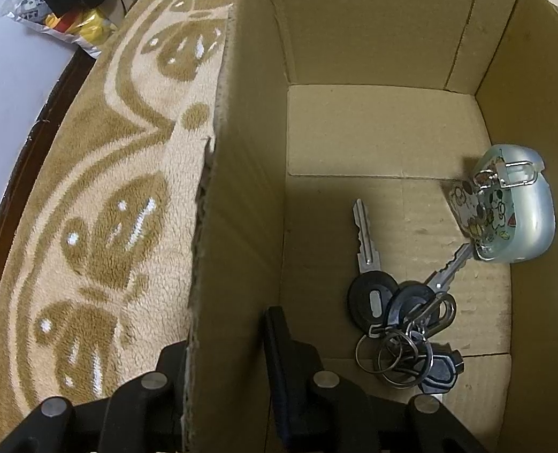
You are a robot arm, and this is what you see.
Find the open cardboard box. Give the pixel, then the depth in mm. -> (380,23), 150 millimeters
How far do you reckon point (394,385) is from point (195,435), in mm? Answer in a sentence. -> The Euclidean distance from point (394,385) to point (195,435) measures 118 millimeters.
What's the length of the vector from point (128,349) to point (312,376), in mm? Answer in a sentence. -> Point (128,349) and point (312,376) are 155 millimeters apart.
